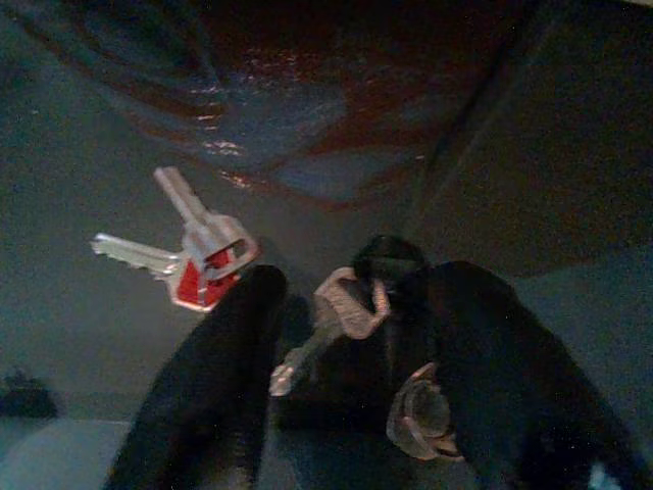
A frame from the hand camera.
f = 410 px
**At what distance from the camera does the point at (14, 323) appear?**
Approximately 13.1 cm

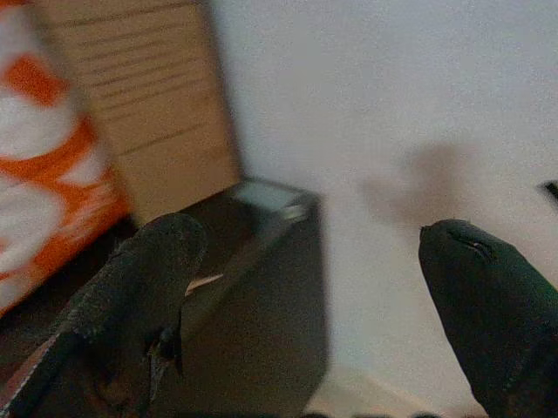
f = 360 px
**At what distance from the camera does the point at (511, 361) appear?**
Approximately 6.6 cm

